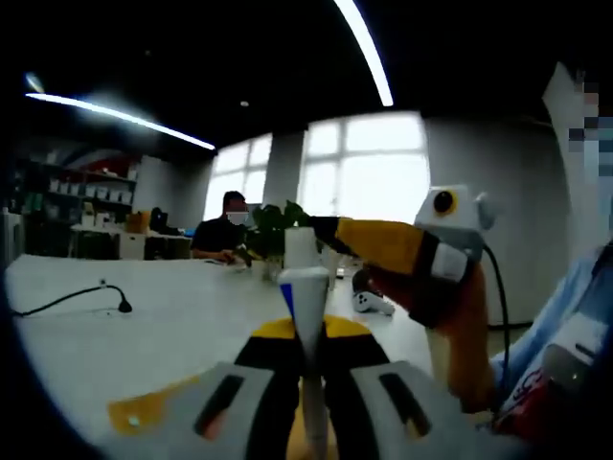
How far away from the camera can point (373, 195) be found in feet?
7.91

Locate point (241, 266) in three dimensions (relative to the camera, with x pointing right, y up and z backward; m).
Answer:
(-0.403, -0.222, -1.082)

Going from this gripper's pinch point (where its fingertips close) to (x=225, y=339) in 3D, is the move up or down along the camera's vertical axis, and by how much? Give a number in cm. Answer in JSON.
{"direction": "down", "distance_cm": 16.4}

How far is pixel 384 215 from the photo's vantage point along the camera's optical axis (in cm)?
233.1

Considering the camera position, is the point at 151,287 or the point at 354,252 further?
the point at 151,287

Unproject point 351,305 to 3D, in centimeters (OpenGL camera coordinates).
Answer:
(13.2, -25.7, -62.3)

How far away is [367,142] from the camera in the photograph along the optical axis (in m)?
2.48

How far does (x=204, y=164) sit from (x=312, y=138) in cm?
281.5

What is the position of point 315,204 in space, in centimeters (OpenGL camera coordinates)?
(4.6, 32.1, -273.8)

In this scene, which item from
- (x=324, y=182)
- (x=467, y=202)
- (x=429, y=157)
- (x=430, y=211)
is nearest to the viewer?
(x=467, y=202)

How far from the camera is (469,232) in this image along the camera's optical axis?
13.6cm

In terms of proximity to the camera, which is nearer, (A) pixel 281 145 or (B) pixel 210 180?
(A) pixel 281 145

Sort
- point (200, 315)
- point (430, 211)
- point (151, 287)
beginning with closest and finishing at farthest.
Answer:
point (430, 211), point (200, 315), point (151, 287)

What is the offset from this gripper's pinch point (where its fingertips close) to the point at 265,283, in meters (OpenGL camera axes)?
(-0.193, -0.182, -0.682)

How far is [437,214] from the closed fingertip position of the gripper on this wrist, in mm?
145

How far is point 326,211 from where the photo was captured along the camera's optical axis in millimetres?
2656

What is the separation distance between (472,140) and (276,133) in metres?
3.06

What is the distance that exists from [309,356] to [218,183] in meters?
4.24

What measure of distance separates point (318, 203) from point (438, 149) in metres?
1.76

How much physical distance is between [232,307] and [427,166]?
2463 millimetres

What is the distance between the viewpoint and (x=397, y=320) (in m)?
0.48

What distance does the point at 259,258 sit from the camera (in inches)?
32.88

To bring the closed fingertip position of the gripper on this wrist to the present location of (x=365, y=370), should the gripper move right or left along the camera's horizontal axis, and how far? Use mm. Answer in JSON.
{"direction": "right", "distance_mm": 22}

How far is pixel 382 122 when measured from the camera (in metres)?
2.40

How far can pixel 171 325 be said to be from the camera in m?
0.30

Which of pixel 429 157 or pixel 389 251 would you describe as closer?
pixel 389 251

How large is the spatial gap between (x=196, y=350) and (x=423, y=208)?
39.3cm
